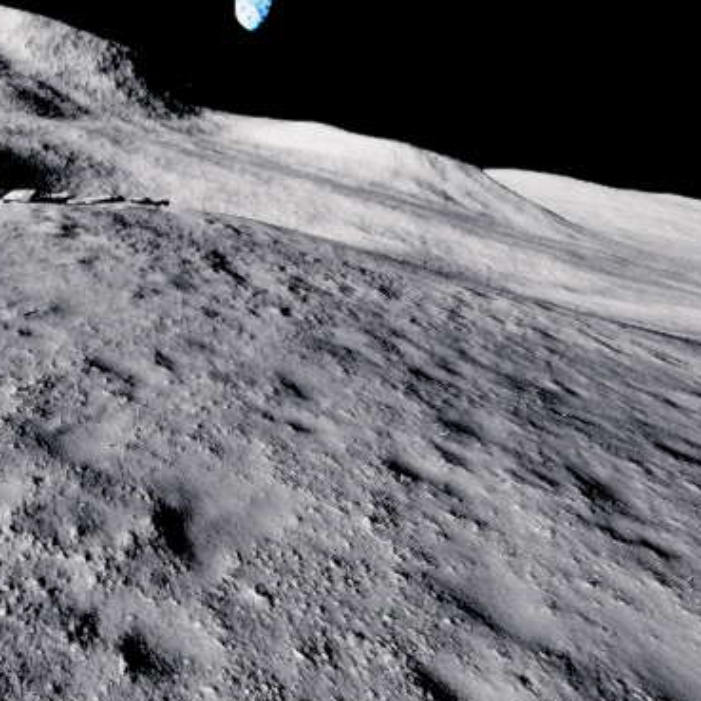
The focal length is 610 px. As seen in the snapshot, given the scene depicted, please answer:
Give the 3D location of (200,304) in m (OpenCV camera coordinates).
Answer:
(-3.07, -0.93, 11.96)

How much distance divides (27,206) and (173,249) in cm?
768

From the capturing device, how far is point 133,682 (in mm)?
3599

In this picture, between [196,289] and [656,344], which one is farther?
[656,344]

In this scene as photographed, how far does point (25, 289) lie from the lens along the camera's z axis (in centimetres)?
990

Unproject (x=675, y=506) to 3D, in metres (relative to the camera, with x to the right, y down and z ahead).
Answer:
(4.06, 1.95, 8.79)

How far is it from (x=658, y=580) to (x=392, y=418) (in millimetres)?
3480

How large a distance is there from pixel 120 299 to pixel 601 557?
27.7 ft

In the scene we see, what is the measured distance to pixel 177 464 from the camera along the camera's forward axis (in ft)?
19.8

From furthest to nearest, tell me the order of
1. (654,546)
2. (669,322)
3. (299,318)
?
(669,322) → (299,318) → (654,546)

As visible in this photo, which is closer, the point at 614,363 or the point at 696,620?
the point at 696,620

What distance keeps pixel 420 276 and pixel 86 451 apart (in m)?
20.0

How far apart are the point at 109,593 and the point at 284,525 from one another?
181cm

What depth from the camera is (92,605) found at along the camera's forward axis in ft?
13.2

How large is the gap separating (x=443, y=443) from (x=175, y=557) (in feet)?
15.2

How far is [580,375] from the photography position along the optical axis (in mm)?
14760

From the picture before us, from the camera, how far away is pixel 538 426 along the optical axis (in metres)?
10.4

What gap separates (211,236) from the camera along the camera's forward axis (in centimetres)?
2121

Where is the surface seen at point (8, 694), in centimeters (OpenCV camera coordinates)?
(-190, 190, 326)

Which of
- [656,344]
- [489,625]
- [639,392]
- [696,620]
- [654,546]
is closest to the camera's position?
[489,625]

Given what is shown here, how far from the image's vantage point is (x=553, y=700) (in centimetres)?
469

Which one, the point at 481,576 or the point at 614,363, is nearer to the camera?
the point at 481,576

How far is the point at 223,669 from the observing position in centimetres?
393
